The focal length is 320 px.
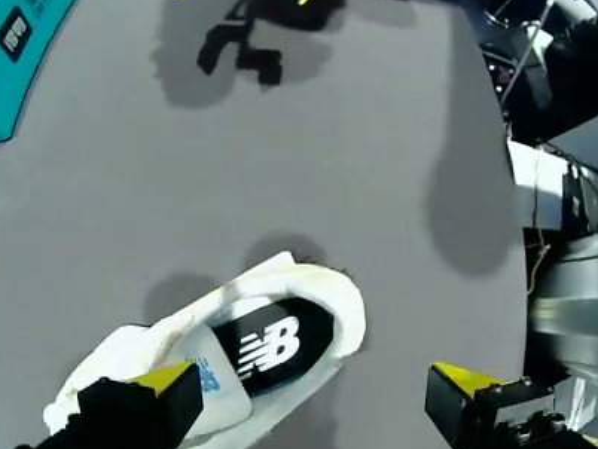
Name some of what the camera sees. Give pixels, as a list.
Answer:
- shoe (217,402)

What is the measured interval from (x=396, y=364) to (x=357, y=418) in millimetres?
63

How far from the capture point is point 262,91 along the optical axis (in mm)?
293

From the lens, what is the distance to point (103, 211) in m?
0.25

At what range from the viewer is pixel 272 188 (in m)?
0.28

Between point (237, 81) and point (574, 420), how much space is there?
1130 millimetres

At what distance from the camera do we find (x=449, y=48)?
35.4 cm

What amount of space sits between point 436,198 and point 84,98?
392mm

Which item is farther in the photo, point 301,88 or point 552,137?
point 552,137

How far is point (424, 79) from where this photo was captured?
1.085 ft

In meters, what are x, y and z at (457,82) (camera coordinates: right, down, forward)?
(0.198, -0.189, 0.340)

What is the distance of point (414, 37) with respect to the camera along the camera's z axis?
345 mm

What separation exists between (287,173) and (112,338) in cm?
21.1

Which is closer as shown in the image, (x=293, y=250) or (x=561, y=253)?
(x=293, y=250)

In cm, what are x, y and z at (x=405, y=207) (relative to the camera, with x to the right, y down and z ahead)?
(10.2, -1.8, 29.2)

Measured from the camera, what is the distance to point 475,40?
1.214 ft

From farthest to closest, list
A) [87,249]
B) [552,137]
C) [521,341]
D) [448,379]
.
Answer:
[552,137] → [521,341] → [87,249] → [448,379]

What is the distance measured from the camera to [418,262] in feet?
0.93
